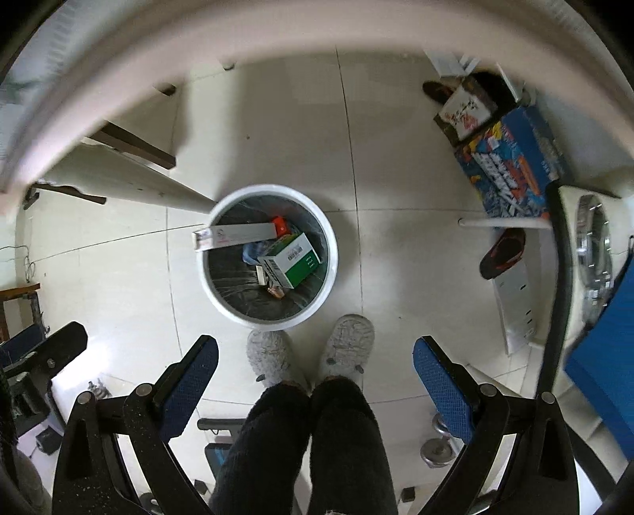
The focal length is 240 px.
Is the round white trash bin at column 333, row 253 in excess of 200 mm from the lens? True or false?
true
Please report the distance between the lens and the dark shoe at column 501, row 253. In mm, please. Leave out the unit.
617
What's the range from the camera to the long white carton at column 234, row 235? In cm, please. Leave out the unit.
40.1
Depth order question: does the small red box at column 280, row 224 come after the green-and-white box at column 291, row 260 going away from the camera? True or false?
true
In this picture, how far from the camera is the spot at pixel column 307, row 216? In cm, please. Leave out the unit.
43.7
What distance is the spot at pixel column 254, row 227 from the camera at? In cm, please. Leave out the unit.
45.7
